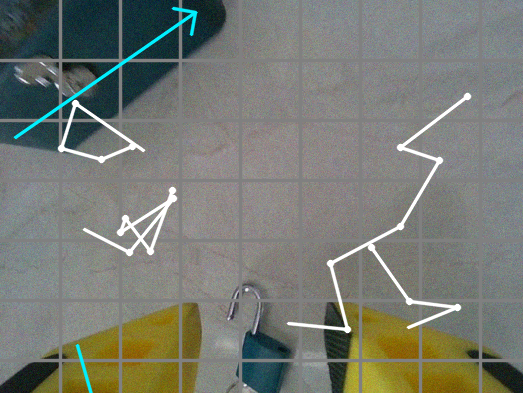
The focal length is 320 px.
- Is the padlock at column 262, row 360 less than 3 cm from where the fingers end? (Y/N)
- N
